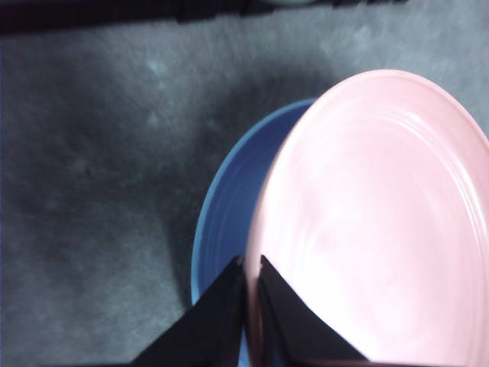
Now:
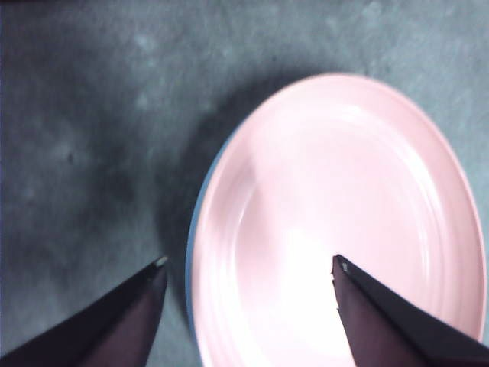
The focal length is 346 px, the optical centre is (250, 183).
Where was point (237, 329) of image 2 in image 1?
hidden
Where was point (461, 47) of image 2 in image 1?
[447, 67]
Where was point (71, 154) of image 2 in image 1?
[88, 169]
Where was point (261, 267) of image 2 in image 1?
hidden
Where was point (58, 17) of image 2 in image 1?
[78, 45]
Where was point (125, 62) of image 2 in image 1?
[138, 84]
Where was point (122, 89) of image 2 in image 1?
[135, 109]
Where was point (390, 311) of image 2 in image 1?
on the gripper
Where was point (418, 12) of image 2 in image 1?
[406, 36]
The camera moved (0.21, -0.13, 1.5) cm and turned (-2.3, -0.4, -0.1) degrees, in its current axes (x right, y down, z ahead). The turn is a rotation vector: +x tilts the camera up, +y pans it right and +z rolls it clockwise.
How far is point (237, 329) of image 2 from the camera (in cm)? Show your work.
In image 1: hidden, so can't triangulate
Depth: about 16.7 cm
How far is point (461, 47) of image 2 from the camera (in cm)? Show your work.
In image 1: (447, 67)
Lens distortion: small
Without the rotation = (447, 67) rotated by (2.3, 0.4, 0.1) degrees = (453, 51)
Shift in x = 453 - 461 = -8 px, too small to triangulate
Depth: about 29.8 cm
